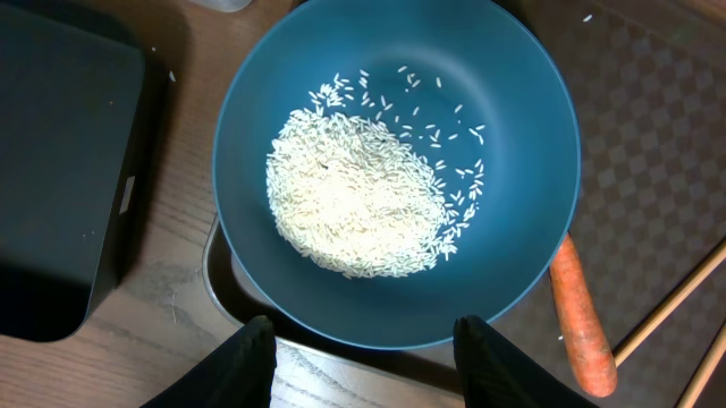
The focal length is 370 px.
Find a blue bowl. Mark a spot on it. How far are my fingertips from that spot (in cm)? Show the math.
Where the fingertips would meet: at (361, 335), depth ≈ 9.5 cm
Blue bowl: at (459, 41), depth ≈ 21.4 cm
Ahead = object depth − fingertip depth = 21.4 − 9.5 = 11.9 cm
Right of the fingertips ≈ 5.6 cm
Down from the fingertips ≈ -12.9 cm
Total distance = √(ahead² + right² + down²) = √(11.9² + 5.6² + (-12.9)²) = 18.4 cm
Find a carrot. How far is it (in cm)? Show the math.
Pixel: (585, 341)
Opposite edges: (561, 324), (594, 313)
Size in the image = √((594 − 561)² + (324 − 313)²) = 35 px
Real size ≈ 2.3 cm
Depth = focal length × real size / size in the image = 370 × 2.3 / 35 = 24.3 cm
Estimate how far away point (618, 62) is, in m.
0.246
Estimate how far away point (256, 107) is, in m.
0.204
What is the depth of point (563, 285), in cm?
25.1
